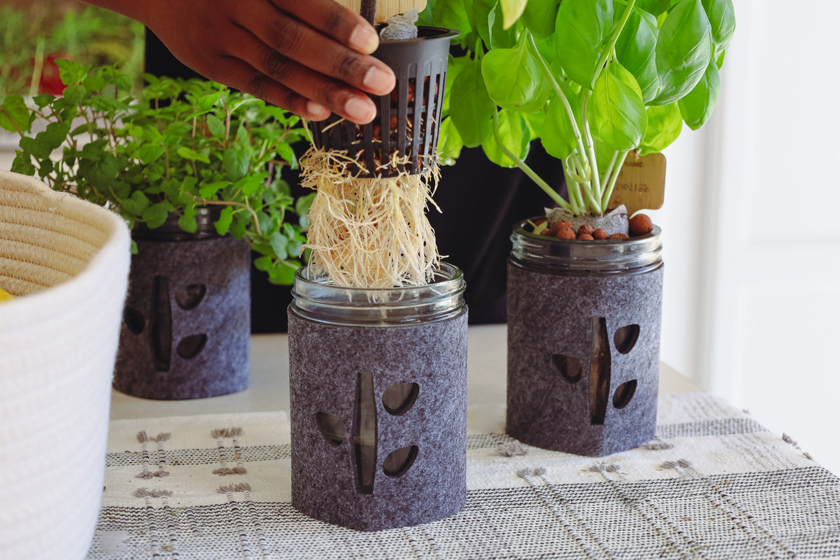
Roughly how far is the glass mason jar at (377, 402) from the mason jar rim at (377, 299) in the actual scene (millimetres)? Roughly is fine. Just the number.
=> 56
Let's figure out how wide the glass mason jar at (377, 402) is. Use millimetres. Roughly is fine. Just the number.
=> 96
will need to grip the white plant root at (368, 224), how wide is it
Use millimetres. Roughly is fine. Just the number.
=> 84
